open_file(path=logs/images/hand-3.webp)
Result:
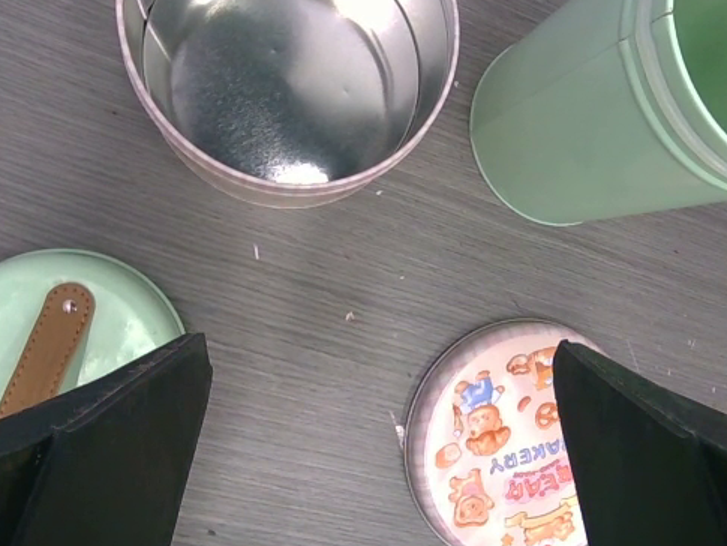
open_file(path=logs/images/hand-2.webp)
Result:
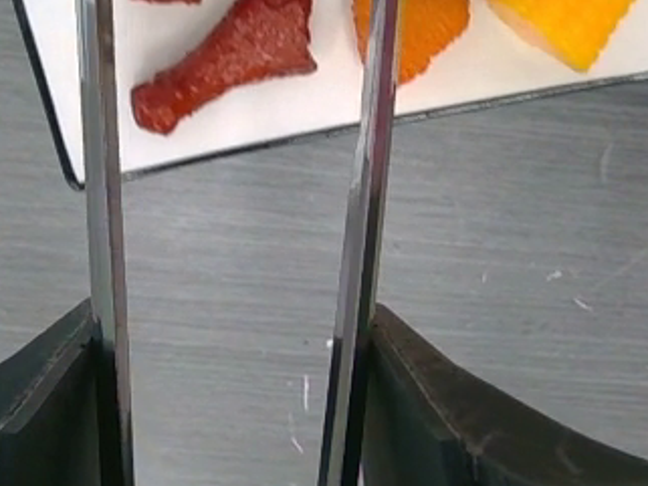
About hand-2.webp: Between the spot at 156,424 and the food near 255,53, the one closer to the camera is the food near 255,53.
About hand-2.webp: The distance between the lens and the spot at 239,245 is 28.4 cm.
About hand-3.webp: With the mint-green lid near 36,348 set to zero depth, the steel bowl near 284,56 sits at 5.0 cm.
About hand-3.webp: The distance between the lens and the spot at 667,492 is 8.8 cm.
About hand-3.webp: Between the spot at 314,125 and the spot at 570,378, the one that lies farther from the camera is the spot at 314,125.
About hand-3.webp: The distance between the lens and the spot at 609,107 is 20.0 cm.
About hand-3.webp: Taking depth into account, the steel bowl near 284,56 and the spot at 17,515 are 26.3 cm apart.
